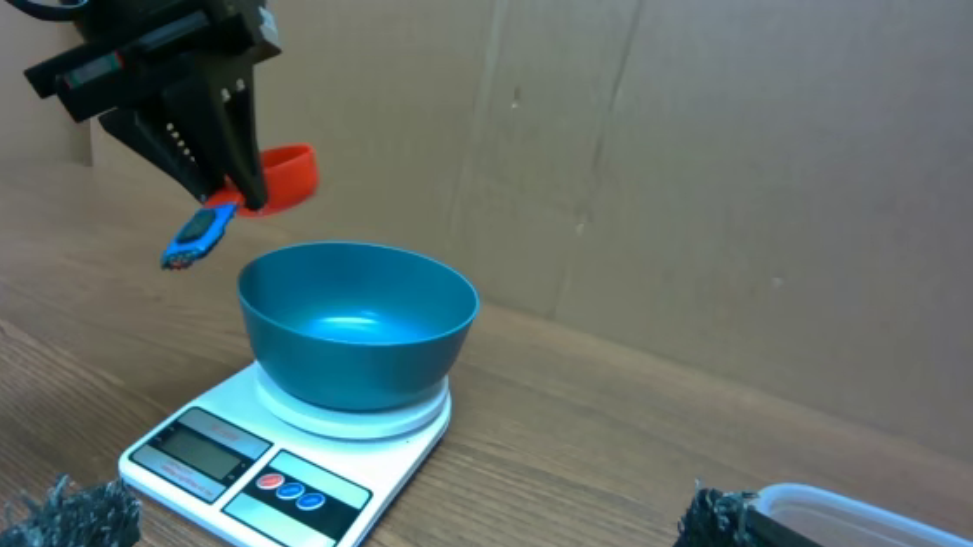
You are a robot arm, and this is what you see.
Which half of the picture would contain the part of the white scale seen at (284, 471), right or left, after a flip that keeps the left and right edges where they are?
Left.
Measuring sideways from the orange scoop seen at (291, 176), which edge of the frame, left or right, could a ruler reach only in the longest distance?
Right.
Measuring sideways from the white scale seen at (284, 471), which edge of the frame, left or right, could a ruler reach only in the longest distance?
Right.
